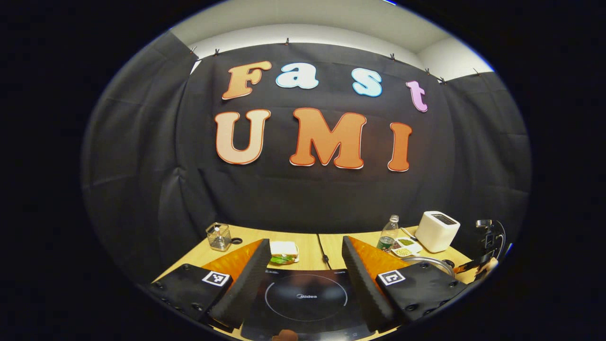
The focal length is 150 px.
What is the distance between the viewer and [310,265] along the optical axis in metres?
0.440

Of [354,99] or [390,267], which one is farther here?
[354,99]

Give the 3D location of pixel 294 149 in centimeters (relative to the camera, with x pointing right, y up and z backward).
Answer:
(-3.8, 12.5, -72.2)

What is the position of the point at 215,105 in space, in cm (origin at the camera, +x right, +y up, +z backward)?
(-52.6, 46.1, -72.8)

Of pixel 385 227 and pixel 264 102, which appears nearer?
pixel 385 227

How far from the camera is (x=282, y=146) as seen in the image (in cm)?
72.2

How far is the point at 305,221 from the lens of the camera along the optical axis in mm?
750

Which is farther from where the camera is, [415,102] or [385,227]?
[415,102]

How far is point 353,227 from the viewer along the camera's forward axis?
0.756 metres

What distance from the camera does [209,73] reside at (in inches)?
27.77

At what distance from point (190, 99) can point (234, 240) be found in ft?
3.201

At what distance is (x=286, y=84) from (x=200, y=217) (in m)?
1.025

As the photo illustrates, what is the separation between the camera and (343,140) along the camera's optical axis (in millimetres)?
709

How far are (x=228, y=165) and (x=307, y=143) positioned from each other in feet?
1.437

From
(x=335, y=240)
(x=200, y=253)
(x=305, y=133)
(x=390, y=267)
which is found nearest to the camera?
(x=390, y=267)

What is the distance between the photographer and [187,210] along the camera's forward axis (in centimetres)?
67.6

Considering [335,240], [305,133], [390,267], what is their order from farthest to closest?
1. [305,133]
2. [335,240]
3. [390,267]

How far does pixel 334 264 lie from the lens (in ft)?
1.460

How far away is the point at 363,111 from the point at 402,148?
12.84 inches

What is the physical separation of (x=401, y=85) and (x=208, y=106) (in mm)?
1281

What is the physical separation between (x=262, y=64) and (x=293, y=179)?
0.853 metres

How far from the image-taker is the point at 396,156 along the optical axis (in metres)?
0.719

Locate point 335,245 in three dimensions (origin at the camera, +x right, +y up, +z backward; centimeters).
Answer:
(14.5, -36.3, -57.8)
